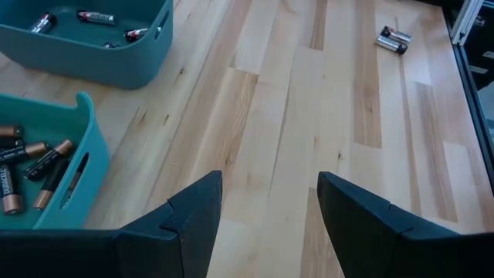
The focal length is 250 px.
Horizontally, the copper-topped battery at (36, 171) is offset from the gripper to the left.
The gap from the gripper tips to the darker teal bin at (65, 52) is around 272 millimeters.
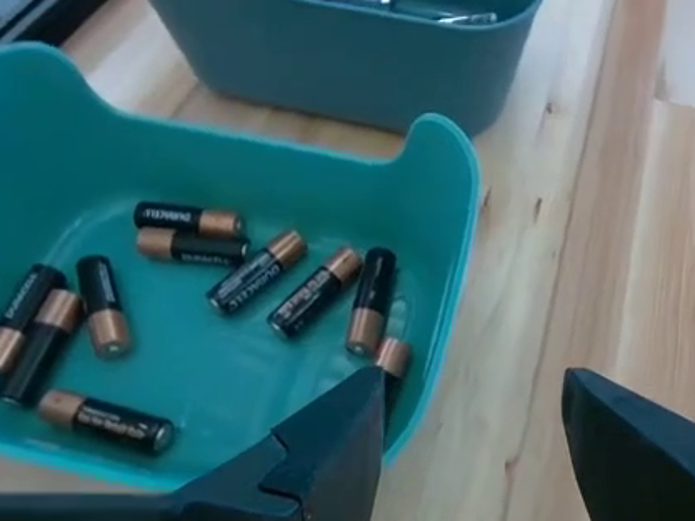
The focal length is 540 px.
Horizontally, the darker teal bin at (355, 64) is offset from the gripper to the left.
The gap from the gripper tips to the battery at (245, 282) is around 157 millimeters.
